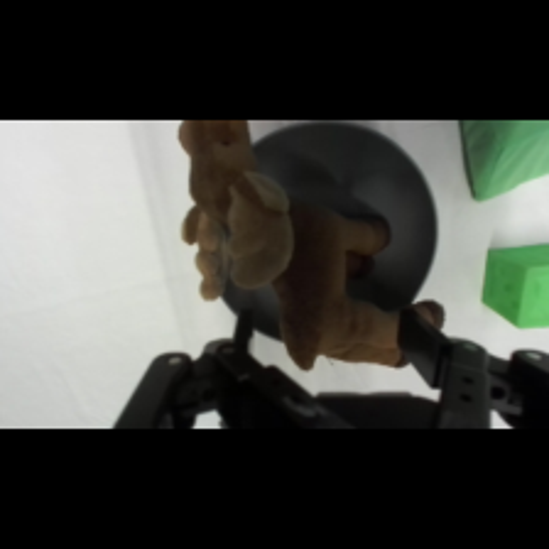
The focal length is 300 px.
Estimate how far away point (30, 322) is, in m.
0.335
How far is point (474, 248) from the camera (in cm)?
27.5
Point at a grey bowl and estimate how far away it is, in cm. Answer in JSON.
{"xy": [356, 172], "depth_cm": 24.1}
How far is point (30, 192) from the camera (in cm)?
28.4
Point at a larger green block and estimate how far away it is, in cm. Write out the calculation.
Position in the image: (518, 278)
Endpoints: (515, 248), (515, 324)
Size in the image = 324 − 248 = 76 px
Physical size ≈ 6.7 cm
Depth = focal length × physical size / size in the image = 300 × 6.7 / 76 = 26.4 cm
